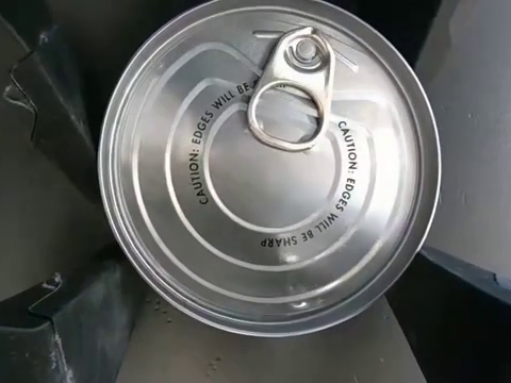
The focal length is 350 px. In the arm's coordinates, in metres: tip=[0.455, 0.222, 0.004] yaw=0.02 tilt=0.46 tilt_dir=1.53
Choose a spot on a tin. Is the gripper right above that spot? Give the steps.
Tin: at (268, 166)
Where the gripper would land: (271, 250)
Error right in the picture: about -0.004 m
Error up in the picture: about 0.022 m
Picture right, in the arm's axes = (cos(yaw), sin(yaw)) = (cos(0.02), sin(0.02)) = (1.000, 0.020)
Picture up, in the arm's axes = (-sin(yaw), cos(yaw)) = (-0.020, 1.000)
Move = error right * picture right + error up * picture up = -0.004 * (1.000, 0.020) + 0.022 * (-0.020, 1.000) = (-0.004, 0.022) m
Goal = tip + move = (0.455, 0.222) + (-0.004, 0.022) = (0.451, 0.244) m
Distance to move = sqrt((-0.004)^2 + 0.022^2) = 0.022 m
Lined up (within 0.02 m)? 0.022 >= 0.02, so no
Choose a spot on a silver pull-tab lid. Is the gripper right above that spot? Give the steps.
Silver pull-tab lid: at (299, 67)
Where the gripper would land: (271, 250)
Error right in the picture: about 0.004 m
Error up in the picture: about 0.047 m
Picture right, in the arm's axes = (cos(yaw), sin(yaw)) = (cos(0.02), sin(0.02)) = (1.000, 0.020)
Picture up, in the arm's axes = (-sin(yaw), cos(yaw)) = (-0.020, 1.000)
Move = error right * picture right + error up * picture up = 0.004 * (1.000, 0.020) + 0.047 * (-0.020, 1.000) = (0.003, 0.047) m
Goal = tip + move = (0.455, 0.222) + (0.003, 0.047) = (0.458, 0.269) m
Distance to move = sqrt(0.003^2 + 0.047^2) = 0.047 m
Lined up (within 0.02 m)? 0.047 >= 0.02, so no
